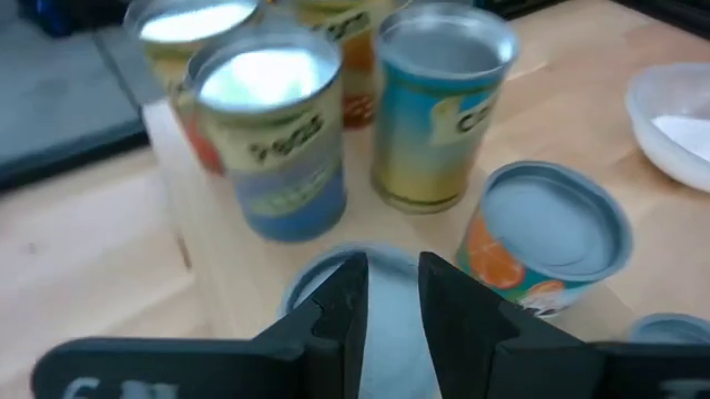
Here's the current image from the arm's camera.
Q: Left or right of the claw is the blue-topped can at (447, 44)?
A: Right
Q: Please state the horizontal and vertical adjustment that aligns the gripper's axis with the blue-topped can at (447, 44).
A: 3.5 centimetres to the right; 6.9 centimetres up
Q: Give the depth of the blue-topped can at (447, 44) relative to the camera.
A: About 18.2 centimetres
